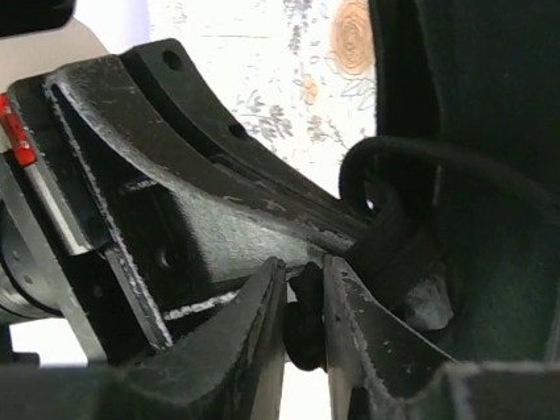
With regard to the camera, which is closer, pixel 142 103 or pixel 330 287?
pixel 330 287

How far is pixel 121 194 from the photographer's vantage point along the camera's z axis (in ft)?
0.54

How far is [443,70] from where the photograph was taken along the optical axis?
0.476 ft

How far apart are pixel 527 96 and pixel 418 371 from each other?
101 millimetres

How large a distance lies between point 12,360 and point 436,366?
0.23 meters

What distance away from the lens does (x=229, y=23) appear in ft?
1.37

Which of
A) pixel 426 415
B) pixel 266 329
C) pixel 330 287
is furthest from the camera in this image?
pixel 330 287

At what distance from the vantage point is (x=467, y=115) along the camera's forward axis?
15.0 centimetres

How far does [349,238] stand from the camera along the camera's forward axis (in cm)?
15.1

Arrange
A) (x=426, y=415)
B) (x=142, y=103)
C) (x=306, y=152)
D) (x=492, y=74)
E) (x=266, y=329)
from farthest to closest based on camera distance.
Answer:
(x=306, y=152)
(x=142, y=103)
(x=492, y=74)
(x=266, y=329)
(x=426, y=415)

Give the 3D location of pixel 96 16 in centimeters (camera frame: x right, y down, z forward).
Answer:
(-21.1, -22.4, 66.2)

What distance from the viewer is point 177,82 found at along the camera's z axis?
0.18 metres

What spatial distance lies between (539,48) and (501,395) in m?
0.14

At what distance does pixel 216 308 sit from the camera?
0.544 feet

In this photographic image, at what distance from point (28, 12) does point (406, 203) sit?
12.8 centimetres

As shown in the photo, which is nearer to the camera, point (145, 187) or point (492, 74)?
point (492, 74)

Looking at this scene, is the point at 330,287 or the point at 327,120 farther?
the point at 327,120

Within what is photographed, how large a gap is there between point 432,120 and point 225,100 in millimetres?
289

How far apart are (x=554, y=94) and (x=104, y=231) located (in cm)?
12.9

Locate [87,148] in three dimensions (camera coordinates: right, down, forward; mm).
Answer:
(-53, -17, 161)

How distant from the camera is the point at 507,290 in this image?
6.59 inches

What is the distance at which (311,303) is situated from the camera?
0.16 meters

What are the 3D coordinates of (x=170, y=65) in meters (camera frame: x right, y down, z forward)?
(-0.035, -0.047, 0.186)
